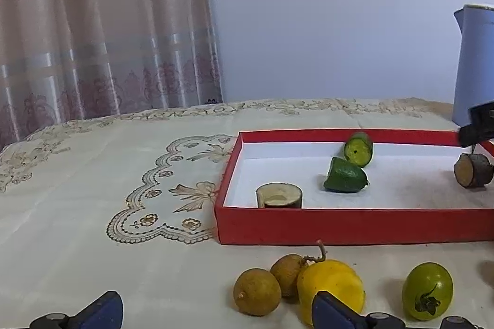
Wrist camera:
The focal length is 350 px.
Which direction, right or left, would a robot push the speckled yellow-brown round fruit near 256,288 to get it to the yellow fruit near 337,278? Right
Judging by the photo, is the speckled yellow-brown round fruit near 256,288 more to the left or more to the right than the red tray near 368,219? Left
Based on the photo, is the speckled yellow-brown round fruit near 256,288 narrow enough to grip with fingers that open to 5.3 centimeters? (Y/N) Y
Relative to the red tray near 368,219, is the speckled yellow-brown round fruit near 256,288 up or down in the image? Down
